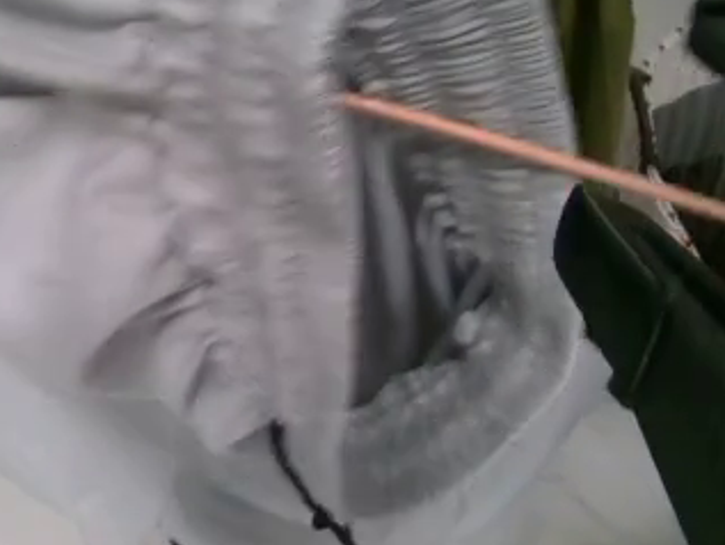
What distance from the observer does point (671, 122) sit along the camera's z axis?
1.17 m

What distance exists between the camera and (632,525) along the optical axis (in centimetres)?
117.0

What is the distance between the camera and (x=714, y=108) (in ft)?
3.94

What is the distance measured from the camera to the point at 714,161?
1.29 m

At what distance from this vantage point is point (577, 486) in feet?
3.94
